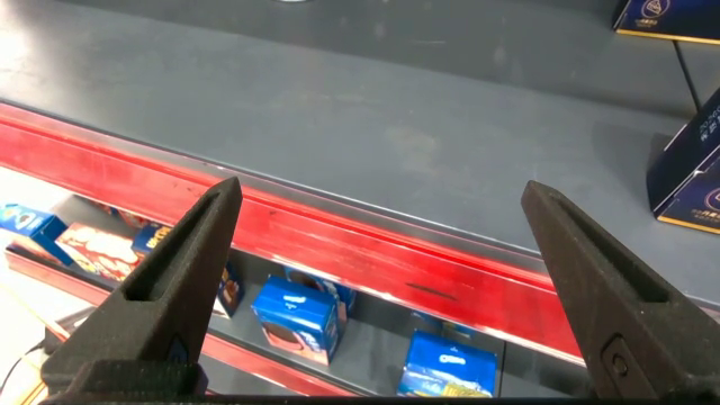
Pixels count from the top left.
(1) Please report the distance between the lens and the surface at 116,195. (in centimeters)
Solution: approx. 23.4 cm
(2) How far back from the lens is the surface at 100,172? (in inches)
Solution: approx. 9.3 in
